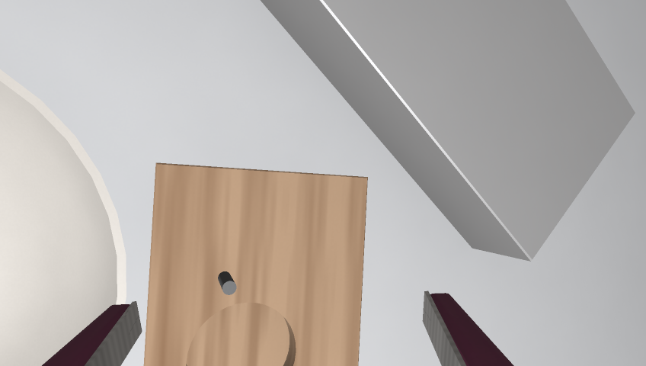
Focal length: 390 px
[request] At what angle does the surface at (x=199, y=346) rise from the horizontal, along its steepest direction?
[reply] 0°
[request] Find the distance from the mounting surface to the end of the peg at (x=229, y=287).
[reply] 0.6 in
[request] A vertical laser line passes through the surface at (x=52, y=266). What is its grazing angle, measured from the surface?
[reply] 60°
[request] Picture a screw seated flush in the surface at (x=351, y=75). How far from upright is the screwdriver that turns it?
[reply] 90°
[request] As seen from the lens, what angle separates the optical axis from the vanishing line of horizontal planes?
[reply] 70°
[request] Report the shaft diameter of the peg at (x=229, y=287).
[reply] 0.2 in
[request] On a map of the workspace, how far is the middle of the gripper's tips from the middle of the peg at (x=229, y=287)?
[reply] 0.4 in
